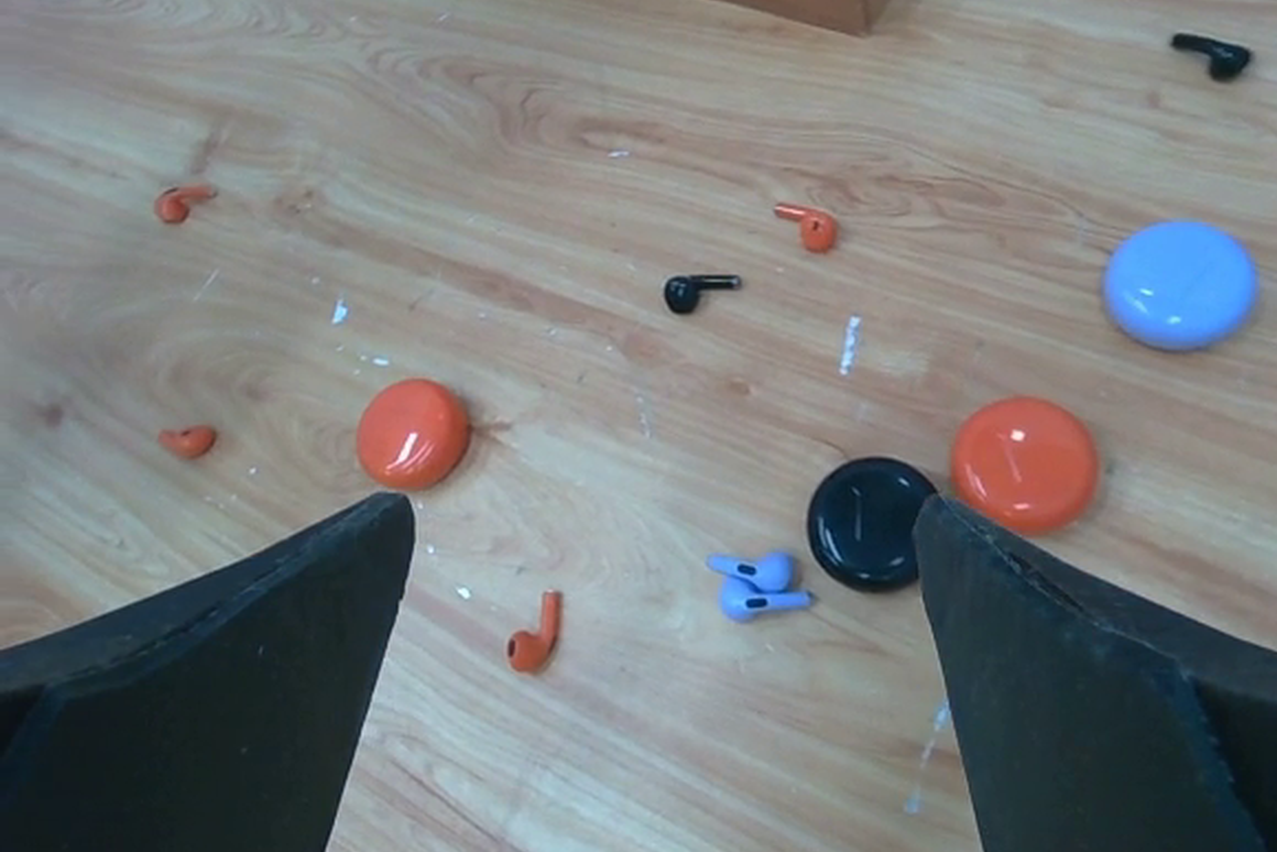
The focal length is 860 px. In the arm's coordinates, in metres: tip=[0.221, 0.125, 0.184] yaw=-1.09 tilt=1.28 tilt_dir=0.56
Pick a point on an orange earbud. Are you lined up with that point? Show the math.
Orange earbud: pixel (531, 648)
Going straight down, the gripper lands at: (801, 652)
Gap right in the image ≈ -0.102 m
Gap up in the image ≈ 0.004 m
Image right, in the arm's axes = (cos(yaw), sin(yaw)) = (cos(-1.09), sin(-1.09)) = (0.462, -0.887)
Image up, in the arm's axes = (-sin(yaw), cos(yaw)) = (0.887, 0.462)
Move = gap right × image right + gap up × image up = -0.102 × (0.462, -0.887) + 0.004 × (0.887, 0.462) = (-0.044, 0.092) m
Target = tip + move = (0.221, 0.125) + (-0.044, 0.092) = (0.177, 0.217) m
Length of the move = √((-0.044)² + 0.092²) = 0.102 m
Lined up (within 0.02 m)? 0.102 ≥ 0.02, so no
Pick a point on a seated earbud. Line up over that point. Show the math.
Seated earbud: pixel (771, 575)
Going straight down, the gripper lands at: (801, 652)
Gap right in the image ≈ -0.008 m
Gap up in the image ≈ 0.026 m
Image right, in the arm's axes = (cos(yaw), sin(yaw)) = (cos(-1.09), sin(-1.09)) = (0.462, -0.887)
Image up, in the arm's axes = (-sin(yaw), cos(yaw)) = (0.887, 0.462)
Move = gap right × image right + gap up × image up = -0.008 × (0.462, -0.887) + 0.026 × (0.887, 0.462) = (0.019, 0.019) m
Target = tip + move = (0.221, 0.125) + (0.019, 0.019) = (0.240, 0.144) m
Length of the move = √(0.019² + 0.019²) = 0.027 m
Lined up before the move (within 0.02 m)? 0.027 ≥ 0.02, so no
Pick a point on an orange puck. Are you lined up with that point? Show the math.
Orange puck: pixel (1024, 461)
Going straight down, the gripper lands at: (801, 652)
Gap right in the image ≈ 0.082 m
Gap up in the image ≈ 0.059 m
Image right, in the arm's axes = (cos(yaw), sin(yaw)) = (cos(-1.09), sin(-1.09)) = (0.462, -0.887)
Image up, in the arm's axes = (-sin(yaw), cos(yaw)) = (0.887, 0.462)
Move = gap right × image right + gap up × image up = 0.082 × (0.462, -0.887) + 0.059 × (0.887, 0.462) = (0.090, -0.045) m
Target = tip + move = (0.221, 0.125) + (0.090, -0.045) = (0.311, 0.080) m
Length of the move = √(0.090² + (-0.045)²) = 0.101 m
Lined up (within 0.02 m)? 0.101 ≥ 0.02, so no
